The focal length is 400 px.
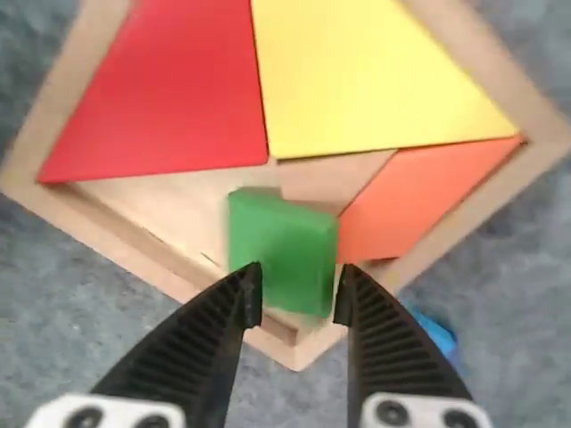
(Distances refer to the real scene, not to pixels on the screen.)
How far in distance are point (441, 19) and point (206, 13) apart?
0.190 ft

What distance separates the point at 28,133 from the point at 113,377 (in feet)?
0.253

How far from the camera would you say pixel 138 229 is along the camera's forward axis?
13.7cm

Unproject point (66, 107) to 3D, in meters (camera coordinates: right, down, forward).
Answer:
(-0.060, -0.028, 0.113)

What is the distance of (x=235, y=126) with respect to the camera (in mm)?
113

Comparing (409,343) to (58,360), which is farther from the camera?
(58,360)

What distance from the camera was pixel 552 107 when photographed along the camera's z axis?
10.9 centimetres

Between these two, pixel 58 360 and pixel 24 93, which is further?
pixel 58 360

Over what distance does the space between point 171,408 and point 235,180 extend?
72 millimetres

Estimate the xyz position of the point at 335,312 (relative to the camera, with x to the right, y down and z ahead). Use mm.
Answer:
(16, 30, 119)

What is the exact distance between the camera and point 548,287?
14.6 cm

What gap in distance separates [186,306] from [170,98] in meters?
0.056

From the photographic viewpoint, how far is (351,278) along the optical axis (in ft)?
0.380

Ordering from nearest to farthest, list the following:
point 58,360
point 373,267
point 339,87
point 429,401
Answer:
point 429,401
point 339,87
point 373,267
point 58,360

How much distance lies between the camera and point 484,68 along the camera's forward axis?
0.105m

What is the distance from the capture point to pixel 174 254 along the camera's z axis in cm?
14.0

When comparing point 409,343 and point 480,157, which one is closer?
point 409,343

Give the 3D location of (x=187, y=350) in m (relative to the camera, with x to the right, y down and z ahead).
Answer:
(-0.020, 0.031, 0.089)

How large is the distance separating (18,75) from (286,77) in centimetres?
7.9

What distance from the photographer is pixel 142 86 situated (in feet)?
0.361

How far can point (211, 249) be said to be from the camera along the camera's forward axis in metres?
0.140

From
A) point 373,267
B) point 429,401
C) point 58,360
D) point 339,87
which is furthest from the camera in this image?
point 58,360

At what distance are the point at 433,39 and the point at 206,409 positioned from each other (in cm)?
10.0
